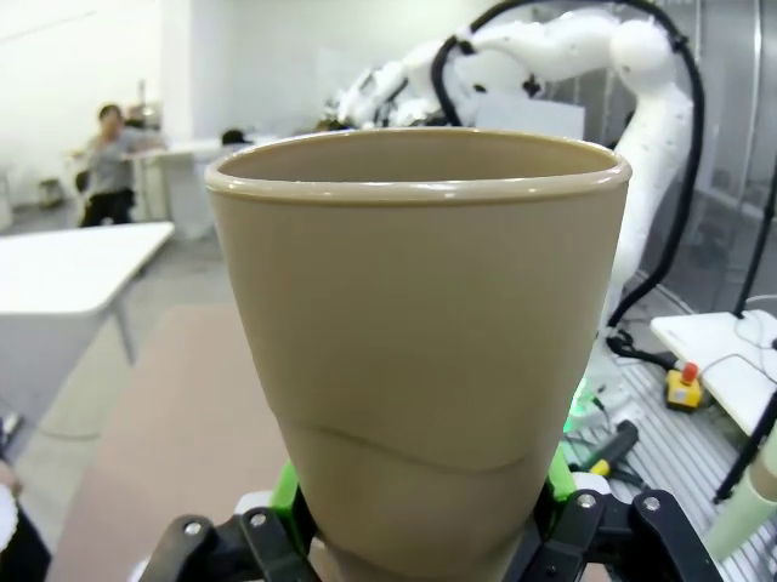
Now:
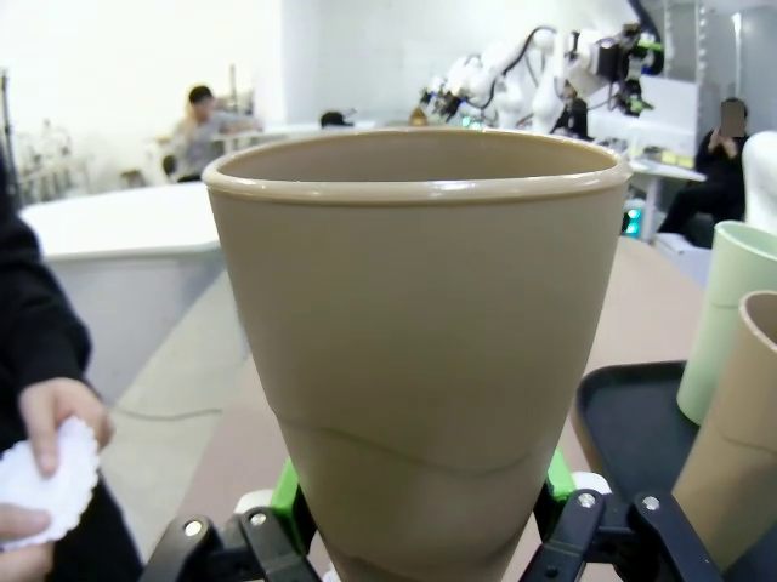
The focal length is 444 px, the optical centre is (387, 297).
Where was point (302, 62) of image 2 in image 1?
[212, 74]
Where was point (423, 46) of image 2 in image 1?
[333, 54]
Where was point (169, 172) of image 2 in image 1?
[81, 189]
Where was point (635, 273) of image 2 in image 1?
hidden
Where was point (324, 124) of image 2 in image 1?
[225, 142]
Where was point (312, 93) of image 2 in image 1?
[219, 109]
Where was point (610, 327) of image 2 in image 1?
hidden
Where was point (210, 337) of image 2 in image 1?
[118, 358]
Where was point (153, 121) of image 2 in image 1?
[70, 133]
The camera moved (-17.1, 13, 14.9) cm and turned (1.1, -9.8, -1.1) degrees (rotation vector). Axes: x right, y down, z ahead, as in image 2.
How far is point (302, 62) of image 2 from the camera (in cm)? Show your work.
Match in image 1: (212, 74)
Lens distortion: too large to triangulate
Estimated depth ≈ 342.7 cm
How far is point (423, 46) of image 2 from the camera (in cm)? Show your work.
Match in image 1: (333, 54)
Lens distortion: too large to triangulate
Estimated depth ≈ 412.7 cm
